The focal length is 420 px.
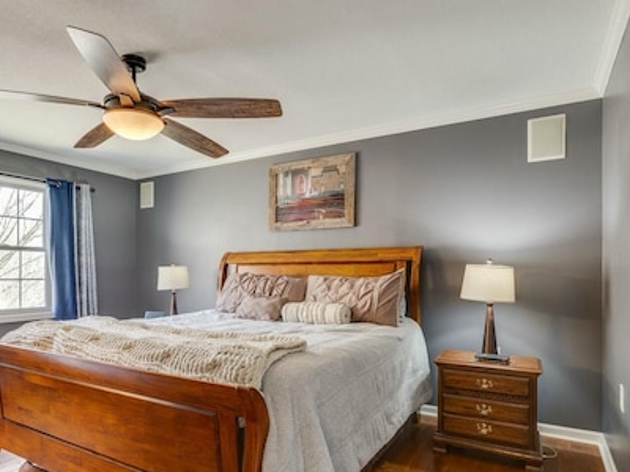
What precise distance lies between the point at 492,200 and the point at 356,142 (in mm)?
1270

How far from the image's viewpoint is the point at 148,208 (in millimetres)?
5203

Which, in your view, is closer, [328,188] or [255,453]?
[255,453]

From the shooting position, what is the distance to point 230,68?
271cm

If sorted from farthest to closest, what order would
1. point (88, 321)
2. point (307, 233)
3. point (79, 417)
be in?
point (307, 233)
point (88, 321)
point (79, 417)

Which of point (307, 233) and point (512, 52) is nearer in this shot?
point (512, 52)

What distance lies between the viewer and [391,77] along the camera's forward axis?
2.94 metres

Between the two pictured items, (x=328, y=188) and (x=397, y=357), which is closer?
(x=397, y=357)

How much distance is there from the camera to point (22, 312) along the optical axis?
13.3 ft

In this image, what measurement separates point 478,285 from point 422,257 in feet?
2.57

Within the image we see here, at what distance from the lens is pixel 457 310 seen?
11.2 feet

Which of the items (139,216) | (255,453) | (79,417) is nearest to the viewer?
(255,453)

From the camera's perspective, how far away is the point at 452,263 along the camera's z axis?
3.47m

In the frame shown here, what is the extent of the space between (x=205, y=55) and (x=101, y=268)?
10.7 feet

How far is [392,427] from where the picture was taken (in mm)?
2413

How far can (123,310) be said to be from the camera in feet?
16.5

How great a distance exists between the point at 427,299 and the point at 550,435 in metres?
1.26

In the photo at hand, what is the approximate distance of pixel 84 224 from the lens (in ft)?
14.8

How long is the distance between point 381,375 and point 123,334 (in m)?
1.39

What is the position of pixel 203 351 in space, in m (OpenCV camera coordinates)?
(-0.45, 0.46, 1.62)

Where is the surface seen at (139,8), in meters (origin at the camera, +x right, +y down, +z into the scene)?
(-0.85, -1.08, 2.08)

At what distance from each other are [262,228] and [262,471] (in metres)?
3.18

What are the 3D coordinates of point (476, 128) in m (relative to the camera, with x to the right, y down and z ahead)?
(1.22, -0.81, 3.49)
